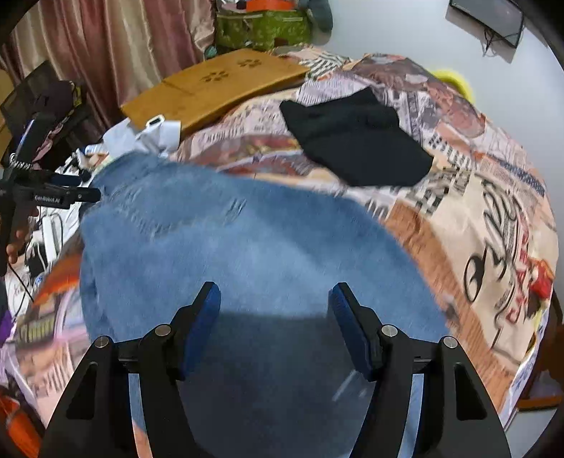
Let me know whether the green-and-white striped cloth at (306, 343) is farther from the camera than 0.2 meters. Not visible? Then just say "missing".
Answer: missing
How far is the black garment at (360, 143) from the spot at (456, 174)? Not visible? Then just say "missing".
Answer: 0.197 meters
